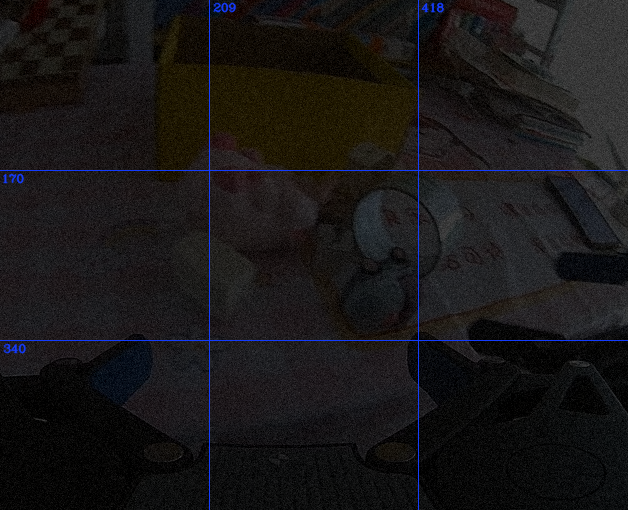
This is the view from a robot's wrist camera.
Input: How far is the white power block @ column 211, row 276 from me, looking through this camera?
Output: 9.3 inches.
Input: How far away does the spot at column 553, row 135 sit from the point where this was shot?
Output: 28.2 inches.
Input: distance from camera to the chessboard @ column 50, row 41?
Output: 15.5 inches.
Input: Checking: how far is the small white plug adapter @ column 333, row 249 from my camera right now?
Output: 11.7 inches.
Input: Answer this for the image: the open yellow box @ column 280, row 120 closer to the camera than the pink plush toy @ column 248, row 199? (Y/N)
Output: N.
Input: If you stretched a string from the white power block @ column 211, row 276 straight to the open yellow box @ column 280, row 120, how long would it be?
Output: 6.6 inches.
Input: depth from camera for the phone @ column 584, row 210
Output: 20.0 inches.
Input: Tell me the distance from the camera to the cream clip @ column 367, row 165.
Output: 11.6 inches.
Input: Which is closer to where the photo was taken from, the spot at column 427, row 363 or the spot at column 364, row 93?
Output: The spot at column 427, row 363.
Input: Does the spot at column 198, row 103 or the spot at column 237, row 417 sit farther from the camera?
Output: The spot at column 198, row 103.
